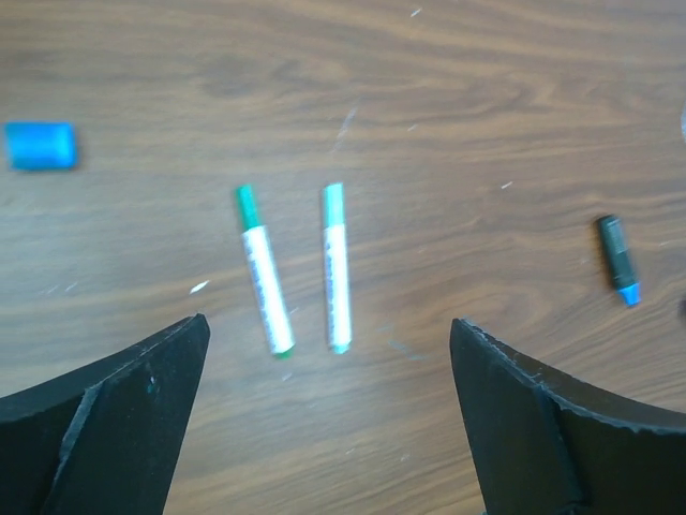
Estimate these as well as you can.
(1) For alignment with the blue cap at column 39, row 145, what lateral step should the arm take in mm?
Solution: left: 166
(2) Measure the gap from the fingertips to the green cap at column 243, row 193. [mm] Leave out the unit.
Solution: 164
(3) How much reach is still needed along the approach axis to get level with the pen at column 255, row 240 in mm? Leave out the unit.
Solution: 119
